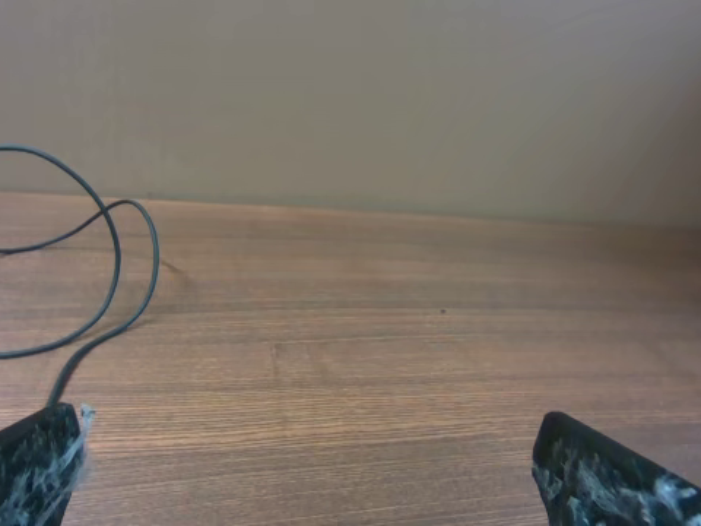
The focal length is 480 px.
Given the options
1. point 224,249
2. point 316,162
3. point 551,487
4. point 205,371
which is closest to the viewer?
point 551,487

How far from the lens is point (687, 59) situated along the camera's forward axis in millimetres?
684

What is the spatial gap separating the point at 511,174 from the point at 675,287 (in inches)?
9.83

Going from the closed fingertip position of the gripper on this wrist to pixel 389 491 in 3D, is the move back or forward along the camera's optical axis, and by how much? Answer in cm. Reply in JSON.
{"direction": "forward", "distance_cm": 19.2}

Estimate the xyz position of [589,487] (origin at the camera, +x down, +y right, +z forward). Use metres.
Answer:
(0.037, 0.040, 0.081)

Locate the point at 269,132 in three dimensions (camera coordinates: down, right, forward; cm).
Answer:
(-16.3, -10.1, 58.4)

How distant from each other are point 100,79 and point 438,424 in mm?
494

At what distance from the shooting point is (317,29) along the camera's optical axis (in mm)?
540

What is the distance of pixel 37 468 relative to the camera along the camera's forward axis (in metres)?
0.076

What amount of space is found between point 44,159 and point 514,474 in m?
0.575

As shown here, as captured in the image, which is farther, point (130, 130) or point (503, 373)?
point (130, 130)

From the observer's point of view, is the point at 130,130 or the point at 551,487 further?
the point at 130,130

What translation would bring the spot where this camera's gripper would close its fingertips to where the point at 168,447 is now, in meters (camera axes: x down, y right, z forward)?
(0.079, -0.103, 0.186)

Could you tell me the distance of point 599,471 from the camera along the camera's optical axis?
78mm

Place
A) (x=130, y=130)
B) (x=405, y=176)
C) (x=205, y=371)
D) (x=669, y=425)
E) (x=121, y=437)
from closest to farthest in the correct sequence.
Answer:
(x=121, y=437)
(x=205, y=371)
(x=669, y=425)
(x=130, y=130)
(x=405, y=176)

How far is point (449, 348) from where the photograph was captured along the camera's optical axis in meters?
0.423

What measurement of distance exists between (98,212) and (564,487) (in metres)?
0.531

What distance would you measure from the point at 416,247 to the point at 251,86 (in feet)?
0.904

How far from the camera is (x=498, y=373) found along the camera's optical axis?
0.405m

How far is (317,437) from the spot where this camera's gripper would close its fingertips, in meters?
0.230

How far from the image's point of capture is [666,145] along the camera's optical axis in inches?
29.50

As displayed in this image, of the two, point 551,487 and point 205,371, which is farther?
point 205,371

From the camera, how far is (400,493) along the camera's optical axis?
11.30 inches

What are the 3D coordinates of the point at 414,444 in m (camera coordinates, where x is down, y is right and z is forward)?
(0.122, 0.042, 0.321)

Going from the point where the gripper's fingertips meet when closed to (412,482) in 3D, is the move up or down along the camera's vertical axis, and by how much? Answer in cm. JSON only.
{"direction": "down", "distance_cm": 10.2}

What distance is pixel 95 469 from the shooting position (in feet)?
0.845

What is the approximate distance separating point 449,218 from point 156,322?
0.446m
